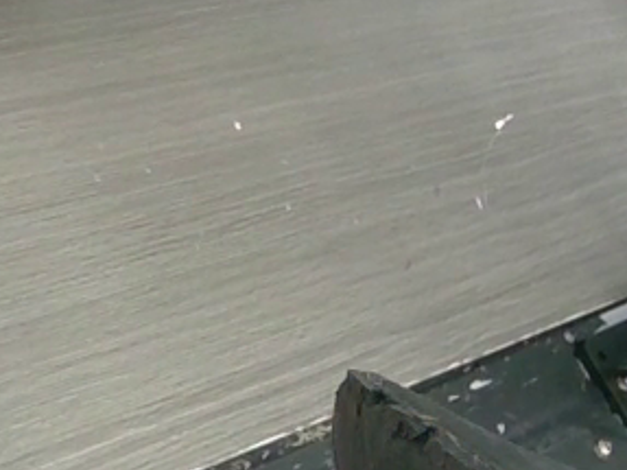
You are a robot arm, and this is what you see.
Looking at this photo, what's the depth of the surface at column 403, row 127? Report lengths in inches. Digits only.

27.5

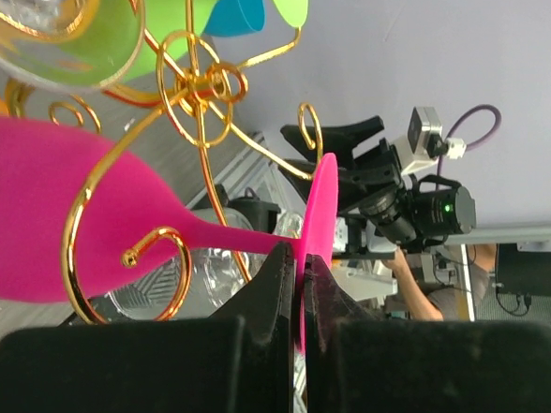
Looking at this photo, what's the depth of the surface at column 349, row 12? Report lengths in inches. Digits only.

27.3

